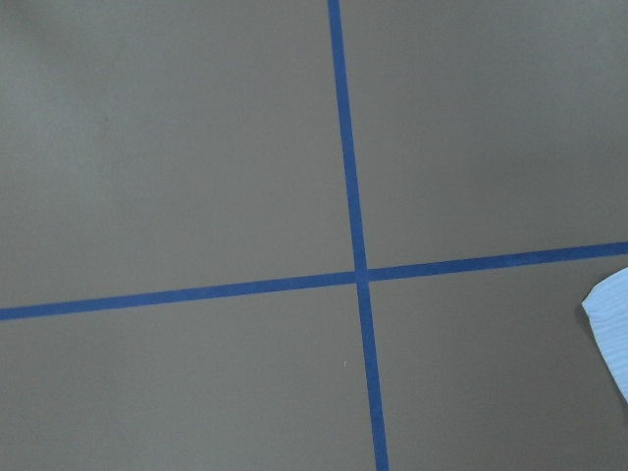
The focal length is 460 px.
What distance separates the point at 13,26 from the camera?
42.0 cm

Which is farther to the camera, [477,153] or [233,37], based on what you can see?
[233,37]

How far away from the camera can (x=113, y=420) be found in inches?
14.93

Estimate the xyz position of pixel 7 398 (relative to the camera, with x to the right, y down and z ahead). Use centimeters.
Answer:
(-26.3, 13.7, 38.8)

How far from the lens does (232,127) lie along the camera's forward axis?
1.290 feet

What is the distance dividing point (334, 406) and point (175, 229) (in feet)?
0.65

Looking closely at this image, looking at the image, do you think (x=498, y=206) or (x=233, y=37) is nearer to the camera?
(x=498, y=206)

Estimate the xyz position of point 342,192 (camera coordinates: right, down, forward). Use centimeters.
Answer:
(2.4, -3.8, 38.0)

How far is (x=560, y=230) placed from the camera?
362 millimetres

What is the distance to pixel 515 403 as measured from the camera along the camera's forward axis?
1.161ft

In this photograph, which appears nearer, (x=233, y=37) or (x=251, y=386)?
(x=251, y=386)

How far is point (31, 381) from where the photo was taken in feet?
1.27

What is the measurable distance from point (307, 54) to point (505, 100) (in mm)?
171

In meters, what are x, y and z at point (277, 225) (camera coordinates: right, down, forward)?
(-0.031, -0.011, 0.382)

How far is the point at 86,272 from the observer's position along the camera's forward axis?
0.39 metres

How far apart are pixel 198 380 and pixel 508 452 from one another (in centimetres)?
25.1

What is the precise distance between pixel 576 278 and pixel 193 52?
37.1 centimetres

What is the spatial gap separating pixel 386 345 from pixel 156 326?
7.52 inches

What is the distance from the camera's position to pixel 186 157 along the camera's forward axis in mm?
394

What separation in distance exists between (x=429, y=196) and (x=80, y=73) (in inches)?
12.87

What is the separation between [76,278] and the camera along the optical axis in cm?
39.2
